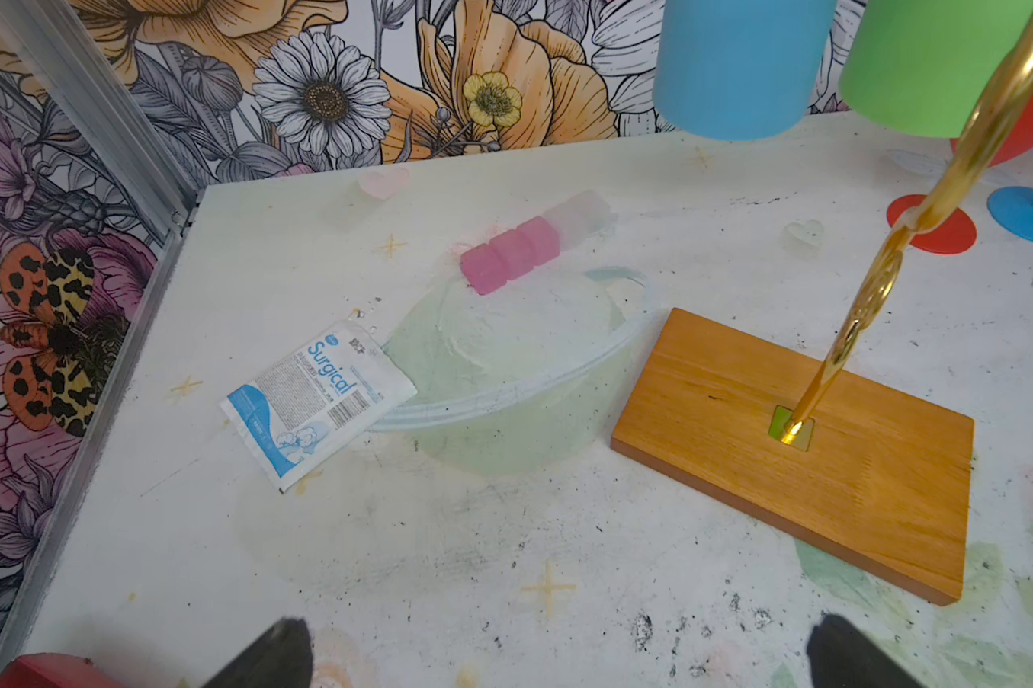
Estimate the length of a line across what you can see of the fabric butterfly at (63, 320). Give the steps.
Real size: about 14.4 cm
Opposite edges: (61, 249), (67, 432)
Apparent size = sqrt((67 - 61)^2 + (432 - 249)^2) = 183 px
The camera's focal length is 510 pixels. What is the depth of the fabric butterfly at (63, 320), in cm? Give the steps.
Distance from the camera = focal length * real size / apparent size = 510 * 14.4 / 183 = 40.1 cm
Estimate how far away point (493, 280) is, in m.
0.446
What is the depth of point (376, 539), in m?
0.333
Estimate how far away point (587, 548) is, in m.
0.326
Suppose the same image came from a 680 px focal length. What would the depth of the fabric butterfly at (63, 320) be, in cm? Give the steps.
Distance from the camera = focal length * real size / apparent size = 680 * 14.4 / 183 = 53.5 cm
